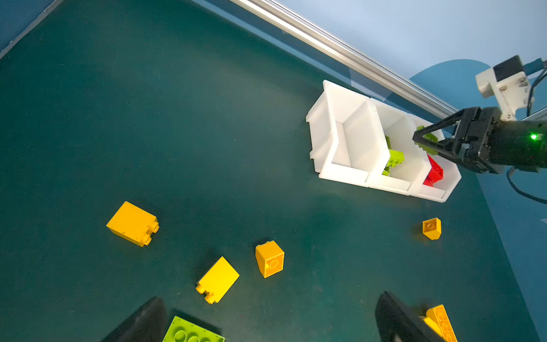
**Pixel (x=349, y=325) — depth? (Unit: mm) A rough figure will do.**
313 mm

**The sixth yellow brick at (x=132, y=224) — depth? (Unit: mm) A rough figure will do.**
227 mm

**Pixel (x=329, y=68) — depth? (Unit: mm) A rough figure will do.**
558 mm

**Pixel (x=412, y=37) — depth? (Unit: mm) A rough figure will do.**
538 mm

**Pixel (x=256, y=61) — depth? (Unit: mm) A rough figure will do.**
455 mm

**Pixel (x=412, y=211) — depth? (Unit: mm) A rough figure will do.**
472 mm

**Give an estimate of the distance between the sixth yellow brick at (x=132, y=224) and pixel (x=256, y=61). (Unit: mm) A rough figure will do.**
379 mm

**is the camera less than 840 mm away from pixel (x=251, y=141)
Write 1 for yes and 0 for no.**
1

